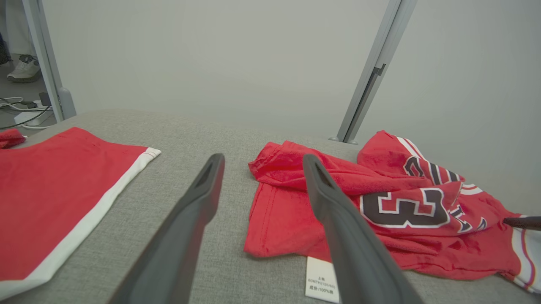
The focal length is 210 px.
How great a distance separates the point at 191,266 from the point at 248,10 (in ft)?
2.05

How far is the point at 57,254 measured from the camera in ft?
0.49

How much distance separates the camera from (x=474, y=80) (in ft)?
1.95

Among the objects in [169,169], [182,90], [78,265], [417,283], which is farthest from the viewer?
[182,90]

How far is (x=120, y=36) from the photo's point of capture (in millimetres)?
589

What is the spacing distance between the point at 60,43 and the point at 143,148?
66.8cm

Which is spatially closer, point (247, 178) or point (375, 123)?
point (247, 178)

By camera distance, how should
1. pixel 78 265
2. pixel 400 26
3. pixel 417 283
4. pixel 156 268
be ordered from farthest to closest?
pixel 400 26
pixel 417 283
pixel 78 265
pixel 156 268

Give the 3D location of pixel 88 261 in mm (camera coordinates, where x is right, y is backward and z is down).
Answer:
(-138, -154, 87)

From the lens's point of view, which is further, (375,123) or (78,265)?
(375,123)

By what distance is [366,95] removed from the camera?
64.9 cm

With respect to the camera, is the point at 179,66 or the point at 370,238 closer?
the point at 370,238

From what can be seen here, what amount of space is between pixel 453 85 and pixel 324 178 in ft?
2.53

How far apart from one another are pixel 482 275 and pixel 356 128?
21.78 inches

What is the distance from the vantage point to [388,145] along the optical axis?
0.31m

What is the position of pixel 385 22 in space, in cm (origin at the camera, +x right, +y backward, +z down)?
(31.2, -54.1, -33.8)

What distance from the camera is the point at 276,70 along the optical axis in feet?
2.03

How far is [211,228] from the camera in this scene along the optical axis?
19.2 cm

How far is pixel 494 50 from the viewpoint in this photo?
0.55 metres

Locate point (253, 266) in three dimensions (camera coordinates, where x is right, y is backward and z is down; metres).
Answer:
(-0.013, -0.171, 0.097)

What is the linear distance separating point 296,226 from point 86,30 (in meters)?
0.80

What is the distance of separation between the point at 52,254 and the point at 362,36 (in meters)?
0.70

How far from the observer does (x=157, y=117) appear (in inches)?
15.11
